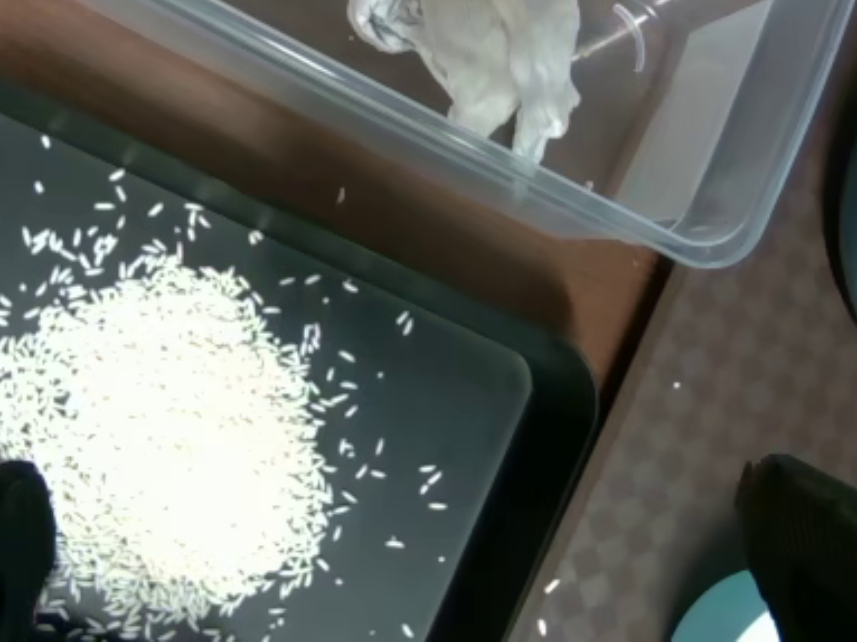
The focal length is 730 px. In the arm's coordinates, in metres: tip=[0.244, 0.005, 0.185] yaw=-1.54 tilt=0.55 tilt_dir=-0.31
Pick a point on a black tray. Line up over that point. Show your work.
Black tray: at (482, 406)
Where the gripper would land: (287, 354)
Error right in the picture ≈ 0.080 m
Error up in the picture ≈ -0.021 m
Picture right, in the arm's axes = (cos(yaw), sin(yaw)) = (cos(-1.54), sin(-1.54)) = (0.031, -1.000)
Picture up, in the arm's axes = (-sin(yaw), cos(yaw)) = (1.000, 0.031)
Move = error right × picture right + error up × picture up = 0.080 × (0.031, -1.000) + (-0.021) × (1.000, 0.031) = (-0.019, -0.081) m
Target = tip + move = (0.244, 0.005) + (-0.019, -0.081) = (0.225, -0.076) m
Distance to move = √((-0.019)² + (-0.081)²) = 0.083 m
Lined up already (within 0.02 m)? 0.083 ≥ 0.02, so no
